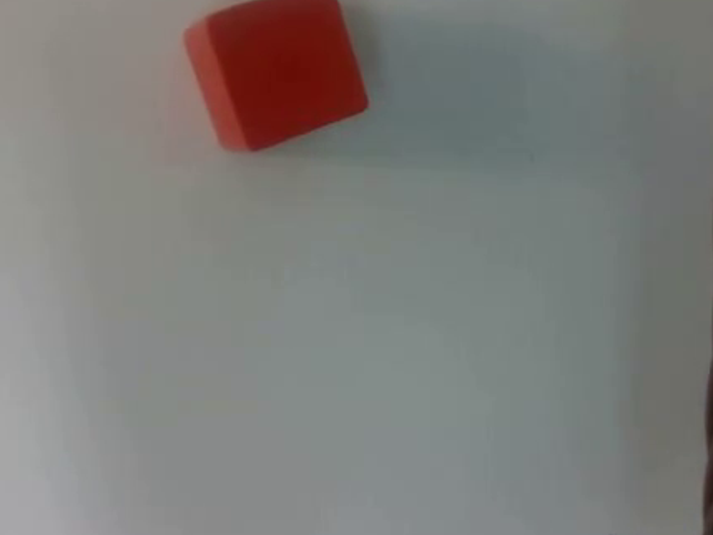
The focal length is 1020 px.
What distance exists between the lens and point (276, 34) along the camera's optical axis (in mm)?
221

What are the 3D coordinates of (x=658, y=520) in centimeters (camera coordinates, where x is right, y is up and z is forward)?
(9.2, -7.7, 30.3)

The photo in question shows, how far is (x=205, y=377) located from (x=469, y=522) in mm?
87

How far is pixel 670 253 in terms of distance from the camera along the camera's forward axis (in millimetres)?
294

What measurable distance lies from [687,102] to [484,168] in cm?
6.7

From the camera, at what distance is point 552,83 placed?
0.905 ft

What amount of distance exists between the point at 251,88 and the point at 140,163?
39 millimetres

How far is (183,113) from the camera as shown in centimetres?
24.5

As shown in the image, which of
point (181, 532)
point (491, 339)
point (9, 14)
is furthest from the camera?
point (491, 339)

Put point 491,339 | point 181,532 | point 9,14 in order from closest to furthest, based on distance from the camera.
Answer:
point 9,14 → point 181,532 → point 491,339

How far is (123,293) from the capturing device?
24.5 centimetres

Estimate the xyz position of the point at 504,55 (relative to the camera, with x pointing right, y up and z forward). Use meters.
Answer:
(0.039, 0.056, 0.270)

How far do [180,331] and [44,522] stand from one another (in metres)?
0.054

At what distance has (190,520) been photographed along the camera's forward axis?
25.6 cm

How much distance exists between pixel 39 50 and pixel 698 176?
18.1 cm

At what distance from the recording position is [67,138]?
23.7 centimetres

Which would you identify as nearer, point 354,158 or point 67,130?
point 67,130

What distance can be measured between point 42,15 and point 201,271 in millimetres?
66

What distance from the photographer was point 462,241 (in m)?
0.272

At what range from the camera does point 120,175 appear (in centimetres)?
24.2

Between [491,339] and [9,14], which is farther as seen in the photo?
[491,339]

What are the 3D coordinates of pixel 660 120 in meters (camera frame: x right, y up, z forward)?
(0.087, 0.042, 0.288)

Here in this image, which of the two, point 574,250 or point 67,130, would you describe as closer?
point 67,130
